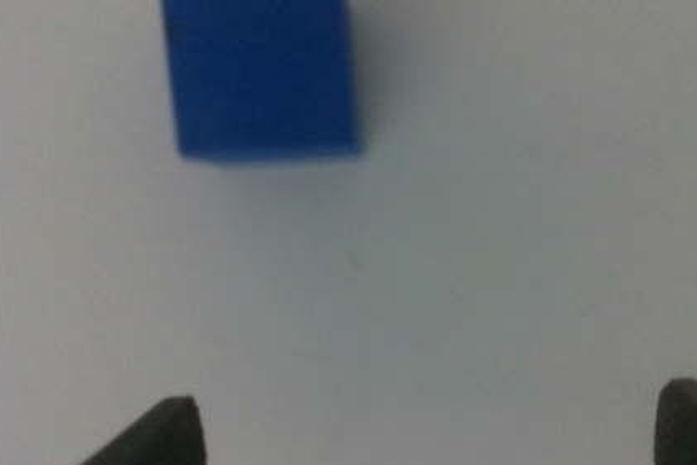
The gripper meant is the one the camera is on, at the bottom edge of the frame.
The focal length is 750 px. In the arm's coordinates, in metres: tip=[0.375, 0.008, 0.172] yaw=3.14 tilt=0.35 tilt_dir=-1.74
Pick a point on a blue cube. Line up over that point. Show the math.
Blue cube: pixel (261, 60)
Going straight down, the gripper lands at: (400, 340)
Offset right in the image ≈ -0.037 m
Offset up in the image ≈ 0.085 m
Image right, in the arm's axes = (cos(yaw), sin(yaw)) = (cos(3.14), sin(3.14)) = (-1.000, 0.002)
Image up, in the arm's axes = (-sin(yaw), cos(yaw)) = (-0.002, -1.000)
Move = offset right × image right + offset up × image up = -0.037 × (-1.000, 0.002) + 0.085 × (-0.002, -1.000) = (0.037, -0.085) m
Goal = tip + move = (0.375, 0.008) + (0.037, -0.085) = (0.412, -0.077) m
Distance to move = √(0.037² + (-0.085)²) = 0.093 m
Lined up before the move (within 0.02 m)? 0.093 ≥ 0.02, so no
